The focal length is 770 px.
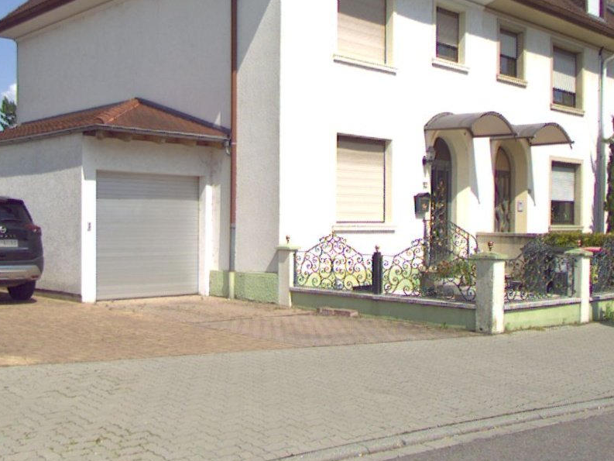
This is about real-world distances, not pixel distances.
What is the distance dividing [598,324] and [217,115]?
6.95 m

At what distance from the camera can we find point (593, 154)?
21847 mm

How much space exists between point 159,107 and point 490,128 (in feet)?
23.6

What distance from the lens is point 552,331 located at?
1072 cm

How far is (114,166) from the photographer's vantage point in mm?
12489

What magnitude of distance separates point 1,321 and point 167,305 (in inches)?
113

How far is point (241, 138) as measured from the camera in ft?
44.5

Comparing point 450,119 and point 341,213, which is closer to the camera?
point 341,213

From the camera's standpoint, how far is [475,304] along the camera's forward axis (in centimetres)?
1060

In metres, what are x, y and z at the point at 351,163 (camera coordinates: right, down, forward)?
(0.77, -1.19, 14.58)

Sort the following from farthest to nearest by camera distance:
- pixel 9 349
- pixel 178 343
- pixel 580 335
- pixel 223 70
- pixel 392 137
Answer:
pixel 392 137 → pixel 223 70 → pixel 580 335 → pixel 178 343 → pixel 9 349

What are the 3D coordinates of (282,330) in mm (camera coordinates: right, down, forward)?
(-327, 1228, 9899)

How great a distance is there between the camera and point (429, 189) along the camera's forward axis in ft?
53.0

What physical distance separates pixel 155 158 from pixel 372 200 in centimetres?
438

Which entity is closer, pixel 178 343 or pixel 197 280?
pixel 178 343

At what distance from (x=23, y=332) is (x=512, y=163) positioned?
1357cm

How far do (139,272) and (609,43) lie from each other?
49.8 feet

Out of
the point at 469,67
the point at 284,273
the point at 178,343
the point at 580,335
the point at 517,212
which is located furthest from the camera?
the point at 517,212

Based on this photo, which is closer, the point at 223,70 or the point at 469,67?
the point at 223,70

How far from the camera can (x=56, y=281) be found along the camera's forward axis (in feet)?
41.2

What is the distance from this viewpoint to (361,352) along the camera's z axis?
8523 mm

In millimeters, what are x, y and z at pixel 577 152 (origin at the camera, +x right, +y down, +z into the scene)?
(6790, -1935, 21137)

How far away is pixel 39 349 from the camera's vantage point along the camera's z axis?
767 cm
